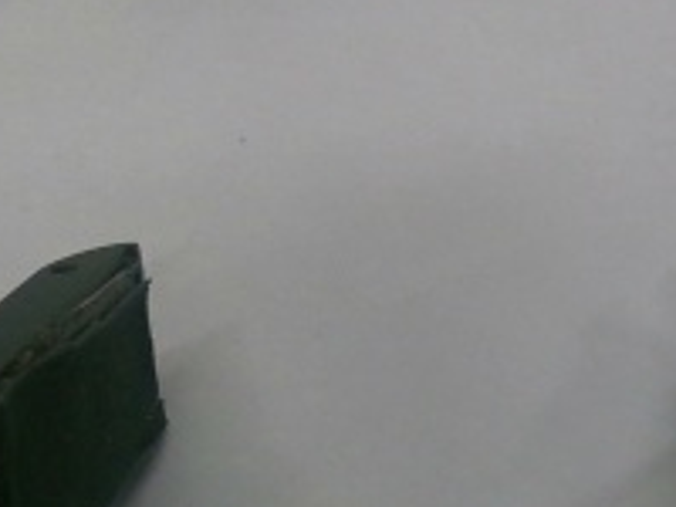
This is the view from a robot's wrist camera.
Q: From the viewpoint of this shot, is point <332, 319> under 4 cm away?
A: no
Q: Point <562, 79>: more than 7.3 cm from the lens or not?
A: yes
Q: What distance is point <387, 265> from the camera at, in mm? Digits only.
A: 117
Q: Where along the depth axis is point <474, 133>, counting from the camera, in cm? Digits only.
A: 13.4
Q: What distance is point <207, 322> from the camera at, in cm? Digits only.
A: 11.3
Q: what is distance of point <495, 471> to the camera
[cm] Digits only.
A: 9.5
